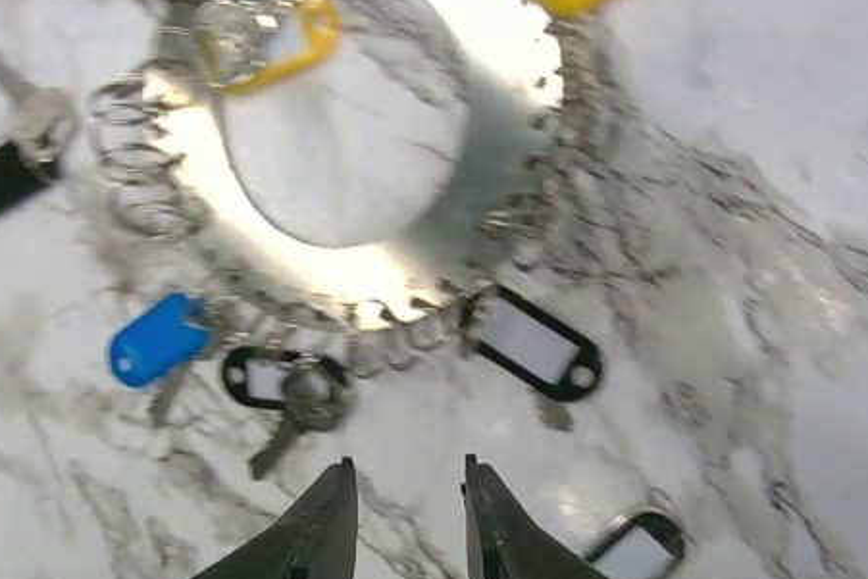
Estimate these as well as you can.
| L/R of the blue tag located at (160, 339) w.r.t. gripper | left |
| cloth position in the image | Not visible. |
